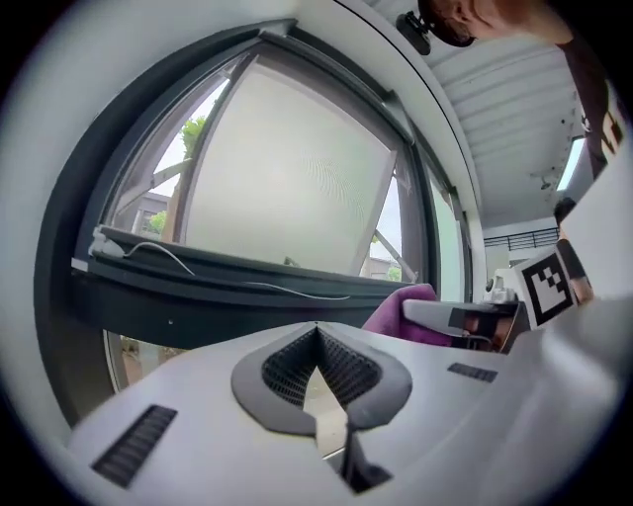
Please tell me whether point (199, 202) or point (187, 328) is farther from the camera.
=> That's point (199, 202).
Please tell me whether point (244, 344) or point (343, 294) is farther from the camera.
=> That's point (343, 294).
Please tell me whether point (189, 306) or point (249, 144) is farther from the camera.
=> That's point (249, 144).
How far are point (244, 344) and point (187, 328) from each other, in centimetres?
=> Around 13 cm, point to point.
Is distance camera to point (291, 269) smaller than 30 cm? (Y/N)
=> Y
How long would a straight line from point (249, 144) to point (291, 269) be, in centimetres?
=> Estimated: 45 cm.
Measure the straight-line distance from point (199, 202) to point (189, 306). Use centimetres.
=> Approximately 38 cm.
